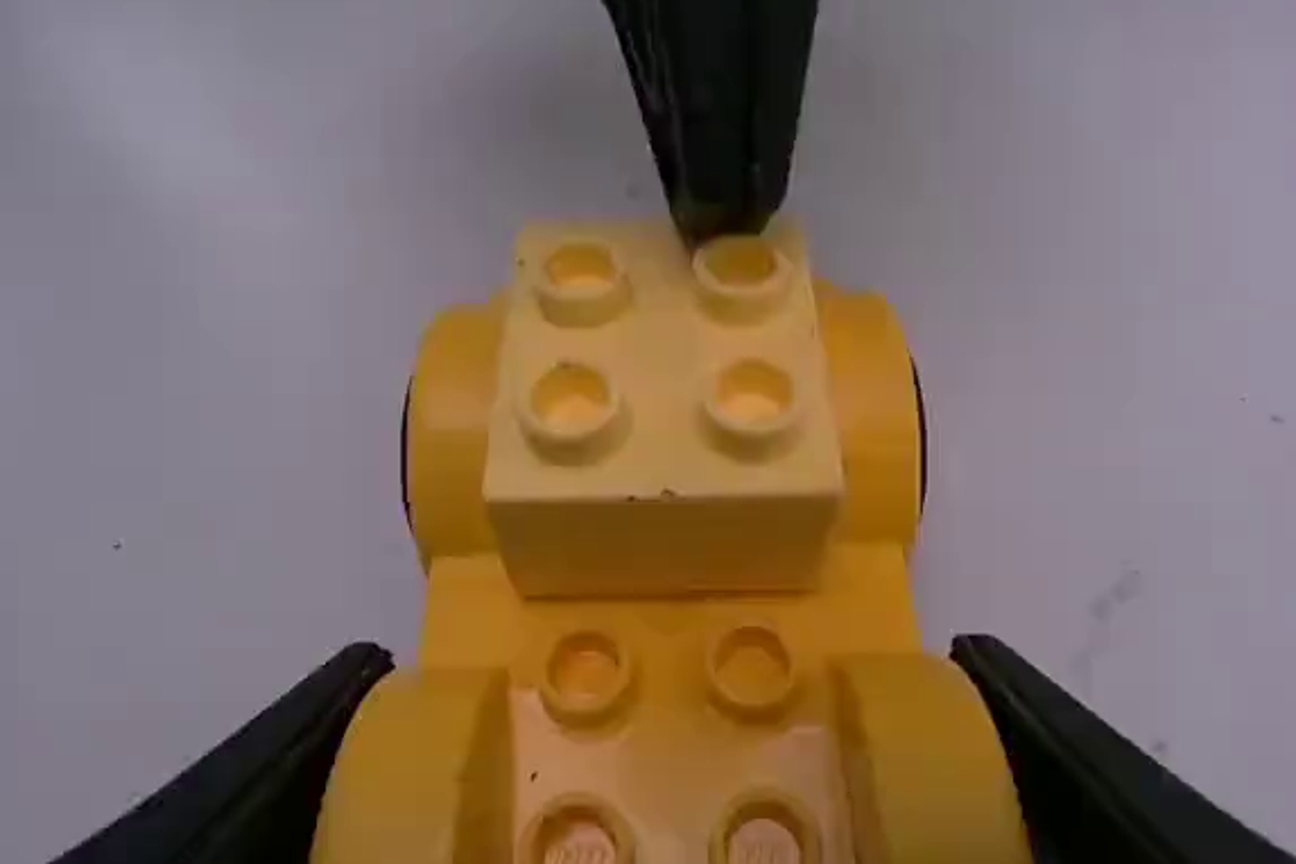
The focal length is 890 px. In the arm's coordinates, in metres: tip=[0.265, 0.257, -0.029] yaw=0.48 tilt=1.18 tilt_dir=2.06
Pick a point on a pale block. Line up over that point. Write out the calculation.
Pale block: pixel (663, 473)
Going straight down, the gripper lands at: (678, 692)
Gap right in the image ≈ -0.001 m
Gap up in the image ≈ 0.009 m
Image right, in the arm's axes = (cos(yaw), sin(yaw)) = (cos(0.48), sin(0.48)) = (0.887, 0.462)
Image up, in the arm's axes = (-sin(yaw), cos(yaw)) = (-0.462, 0.887)
Move = gap right × image right + gap up × image up = -0.001 × (0.887, 0.462) + 0.009 × (-0.462, 0.887) = (-0.005, 0.008) m
New position = tip + move = (0.265, 0.257) + (-0.005, 0.008) = (0.260, 0.265) m
Distance to move = √((-0.005)² + 0.008²) = 0.009 m
Already lined up (within 0.02 m)? 0.009 < 0.02, so yes
